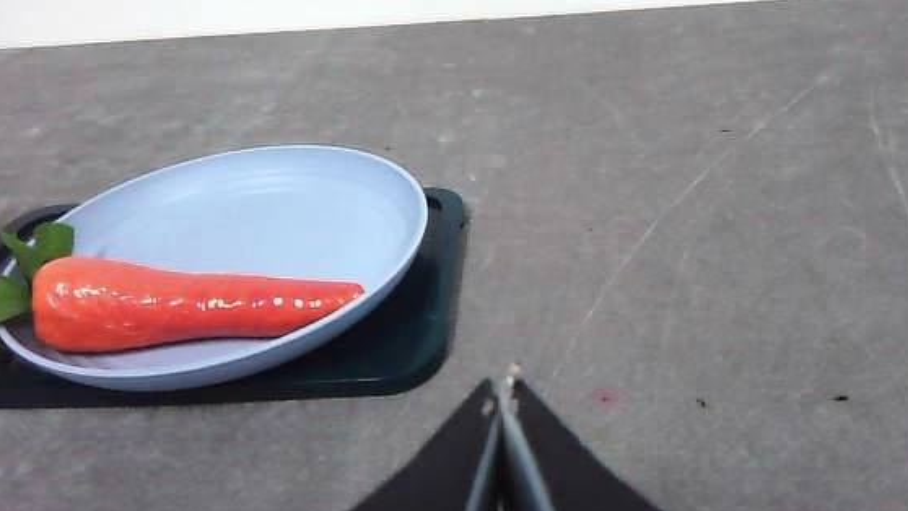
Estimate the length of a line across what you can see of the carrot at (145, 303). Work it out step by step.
Actual size ≈ 12.7 cm
Endpoints: (31, 303), (347, 303)
Size in the image = 347 - 31 = 316 px
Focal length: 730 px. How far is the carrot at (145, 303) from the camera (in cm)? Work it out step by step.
Depth = focal length * actual size / size in the image = 730 * 12.7 / 316 = 29.3 cm
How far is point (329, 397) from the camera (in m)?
0.304
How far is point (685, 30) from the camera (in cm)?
66.5
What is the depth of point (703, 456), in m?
0.266
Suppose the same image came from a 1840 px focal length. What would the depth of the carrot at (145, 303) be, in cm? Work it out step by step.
Depth = focal length * actual size / size in the image = 1840 * 12.7 / 316 = 73.9 cm
